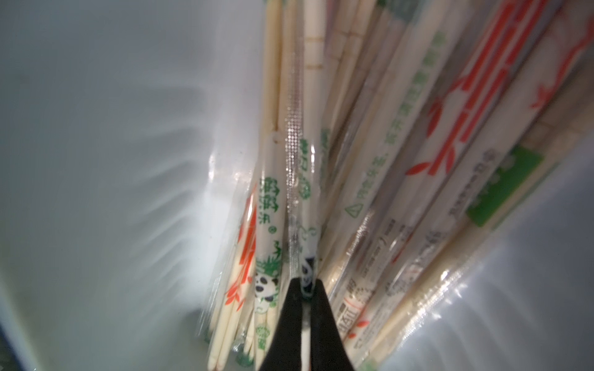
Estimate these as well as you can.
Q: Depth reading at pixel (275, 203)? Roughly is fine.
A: The depth is 3 inches.
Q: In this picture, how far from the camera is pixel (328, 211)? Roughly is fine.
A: About 3 inches.
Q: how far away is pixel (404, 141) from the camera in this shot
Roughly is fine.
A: It's 3 inches away.
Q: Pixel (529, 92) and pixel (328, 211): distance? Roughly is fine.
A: Just about 3 inches.
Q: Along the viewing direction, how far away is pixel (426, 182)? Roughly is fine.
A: Roughly 3 inches from the viewpoint.
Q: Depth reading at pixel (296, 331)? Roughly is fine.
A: I'd say 3 inches.
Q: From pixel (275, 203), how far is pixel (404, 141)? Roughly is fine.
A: I'd say 2 inches.
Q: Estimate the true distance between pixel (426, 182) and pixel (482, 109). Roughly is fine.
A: ~1 inch
